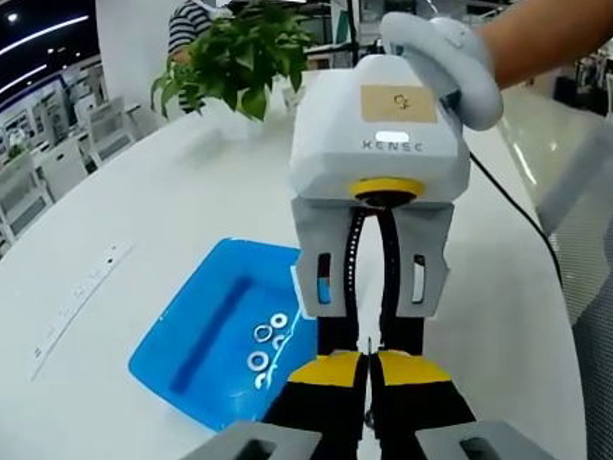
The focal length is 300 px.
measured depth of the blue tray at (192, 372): 9.2in.
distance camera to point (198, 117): 42.5in.
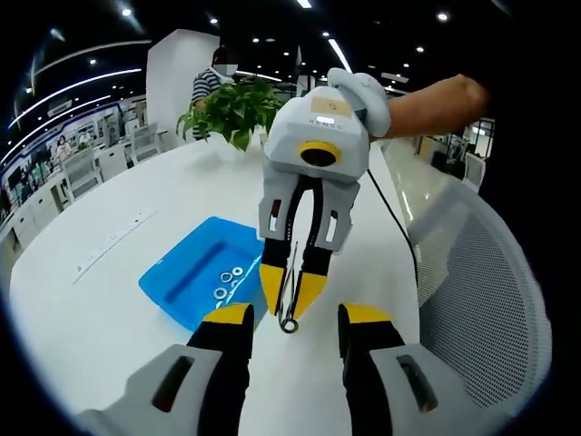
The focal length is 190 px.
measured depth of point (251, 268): 8.5in.
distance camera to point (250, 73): 158.6in.
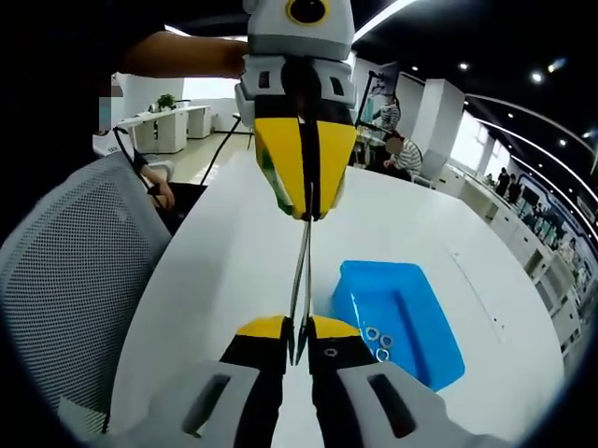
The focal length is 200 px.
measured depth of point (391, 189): 25.0in.
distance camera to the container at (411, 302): 8.9in.
